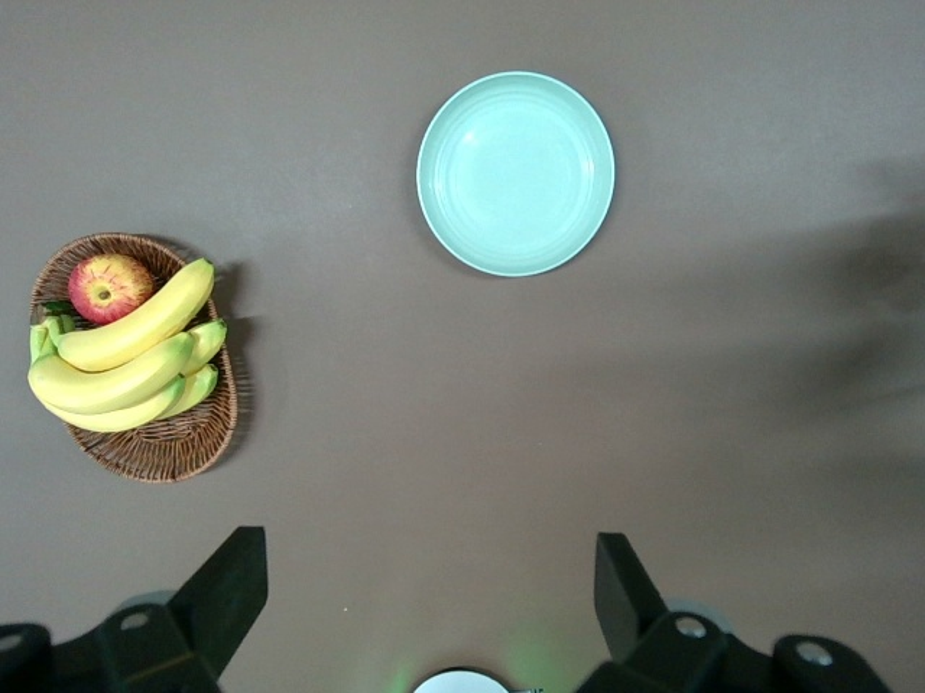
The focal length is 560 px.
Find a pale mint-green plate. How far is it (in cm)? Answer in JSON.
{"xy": [515, 172], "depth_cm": 57.9}
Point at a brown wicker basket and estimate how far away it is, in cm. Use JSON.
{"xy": [158, 446], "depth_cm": 64.4}
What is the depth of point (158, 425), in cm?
64.0
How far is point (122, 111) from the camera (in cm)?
57.7
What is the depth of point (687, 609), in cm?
68.6
